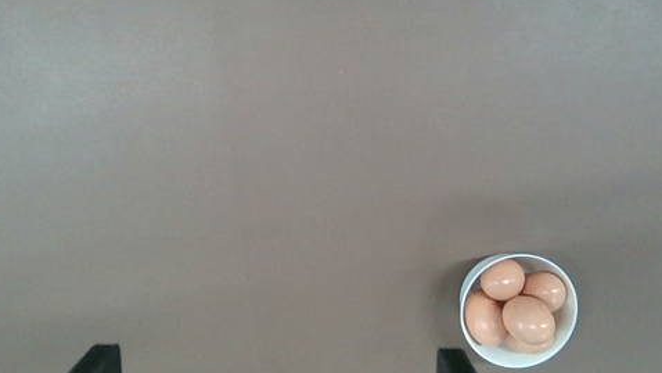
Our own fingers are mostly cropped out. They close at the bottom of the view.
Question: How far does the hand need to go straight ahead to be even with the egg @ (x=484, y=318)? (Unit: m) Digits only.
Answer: 0.356

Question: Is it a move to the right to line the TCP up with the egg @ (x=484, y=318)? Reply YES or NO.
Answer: YES

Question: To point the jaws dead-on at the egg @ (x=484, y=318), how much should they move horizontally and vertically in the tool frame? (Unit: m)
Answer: right: 0.179 and down: 0.136

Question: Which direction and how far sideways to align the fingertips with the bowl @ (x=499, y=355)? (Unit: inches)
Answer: right: 7.7

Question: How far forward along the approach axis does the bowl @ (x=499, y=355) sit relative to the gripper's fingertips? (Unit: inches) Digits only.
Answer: 14.0

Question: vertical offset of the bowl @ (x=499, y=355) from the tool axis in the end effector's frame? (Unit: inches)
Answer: down: 6.9

